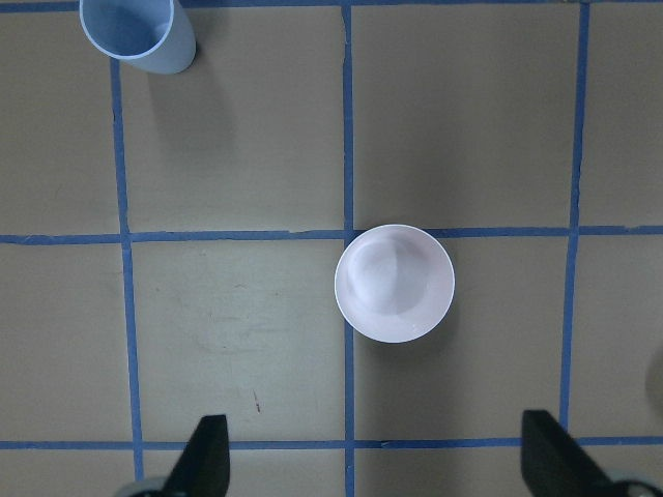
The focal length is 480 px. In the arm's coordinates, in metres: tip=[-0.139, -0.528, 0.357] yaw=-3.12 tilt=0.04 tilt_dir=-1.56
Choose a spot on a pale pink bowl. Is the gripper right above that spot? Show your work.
Pale pink bowl: pixel (394, 283)
Spot straight below the gripper: (348, 281)
Offset right in the image ≈ 0.050 m
Offset up in the image ≈ -0.003 m
Image right, in the arm's axes = (cos(yaw), sin(yaw)) = (cos(-3.12), sin(-3.12)) = (-1.000, -0.022)
Image up, in the arm's axes = (-sin(yaw), cos(yaw)) = (0.022, -1.000)
Move = offset right × image right + offset up × image up = 0.050 × (-1.000, -0.022) + (-0.003) × (0.022, -1.000) = (-0.050, 0.002) m
Goal = tip + move = (-0.139, -0.528) + (-0.050, 0.002) = (-0.189, -0.526) m
Distance to move = √((-0.050)² + 0.002²) = 0.050 m
Lined up (within 0.02 m)? 0.050 ≥ 0.02, so no
